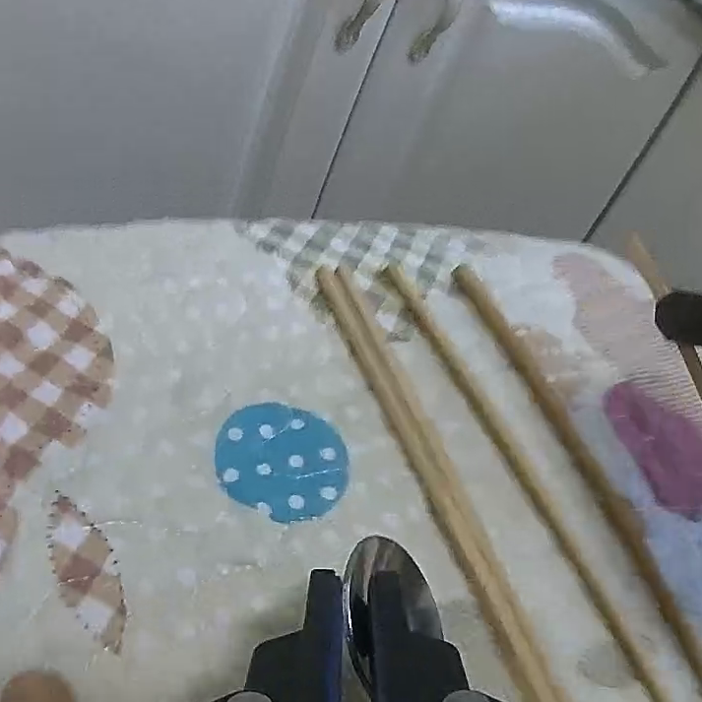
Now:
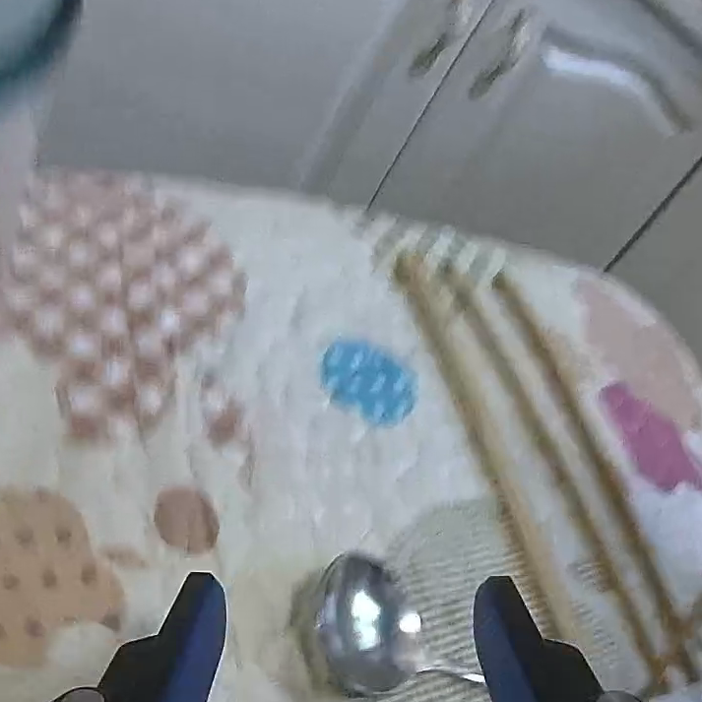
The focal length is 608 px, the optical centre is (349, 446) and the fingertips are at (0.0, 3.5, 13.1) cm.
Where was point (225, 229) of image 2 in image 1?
[89, 284]
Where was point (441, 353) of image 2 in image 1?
[382, 398]
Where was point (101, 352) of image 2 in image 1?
out of view
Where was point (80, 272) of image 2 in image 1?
out of view
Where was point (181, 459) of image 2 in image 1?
[27, 630]
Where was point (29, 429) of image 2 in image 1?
out of view
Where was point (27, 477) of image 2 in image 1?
out of view
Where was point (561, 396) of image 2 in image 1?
[549, 421]
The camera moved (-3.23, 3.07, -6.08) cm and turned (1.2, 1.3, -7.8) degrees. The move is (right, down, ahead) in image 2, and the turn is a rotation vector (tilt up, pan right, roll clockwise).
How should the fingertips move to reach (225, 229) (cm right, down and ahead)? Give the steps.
Match in image 1: (89, 284)
Lens distortion: too large to triangulate
Depth ≈ 25.5 cm
Right of the camera ≈ -5.5 cm
Down from the camera ≈ -9.7 cm
From the fingertips = (right, down, depth) − fingertips = (-5.5, -9.7, 25.5) − (0.0, 3.5, 13.1) = (-5.5, -13.2, 12.4) cm
If I closed now, would that point be between the fingertips? no
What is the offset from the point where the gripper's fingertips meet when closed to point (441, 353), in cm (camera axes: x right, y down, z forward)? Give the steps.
Match in image 1: (382, 398)
Lens distortion: small
Without the rotation = (382, 398) rotated by (-1.2, -1.3, 7.8) degrees = (374, 415)
Disparity in x = 374 − 441 = -67 px
Pixels from centre = 374 − 349 = 25 px
Depth = (focal length × move right − pixels from centre × move ahead) / disparity = (608 × (-3.23) − 25 × (-6.08)) / (-67) = (-1963.84 − (-152)) / (-67) = -1811.84 / (-67) = 27.0 cm
Right of the camera = (x − centre x) × depth / focal length = (441 − 349) × 27.0 / 608 = 4.1 cm
Down from the camera = (y − centre y) × depth / focal length = (353 − 446) × 27.0 / 608 = -4.1 cm
From the fingertips = (right, down, depth) − fingertips = (4.1, -4.1, 27.0) − (0.0, 3.5, 13.1) = (4.1, -7.6, 13.9) cm
If I closed now, would that point be between the fingertips? no
